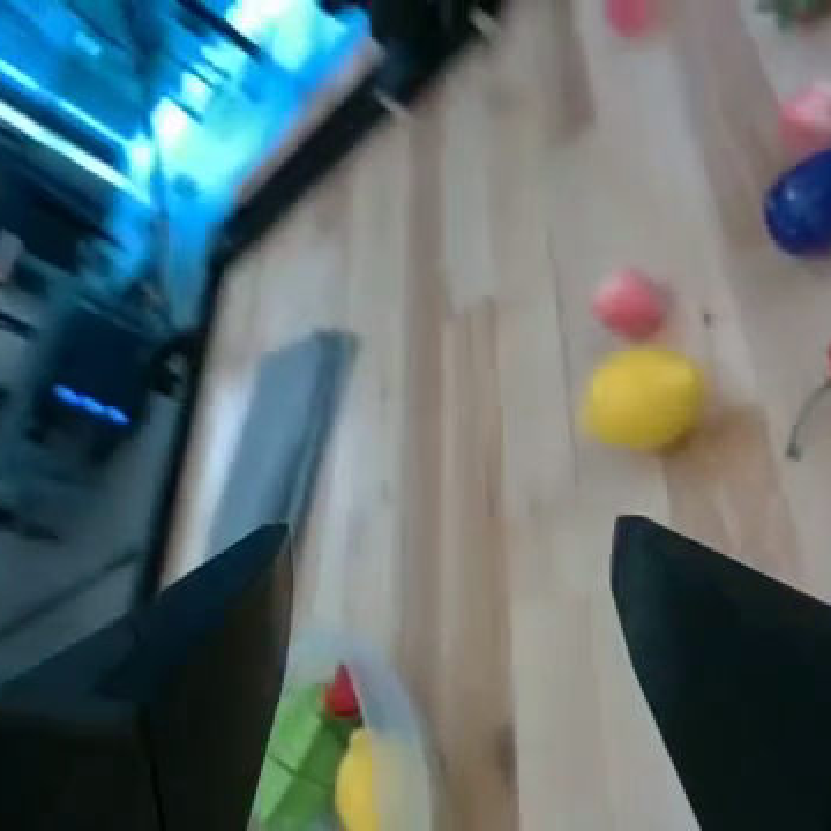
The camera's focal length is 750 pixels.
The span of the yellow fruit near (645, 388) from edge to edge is 1.8 inches.
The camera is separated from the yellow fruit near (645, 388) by 11.8 inches.
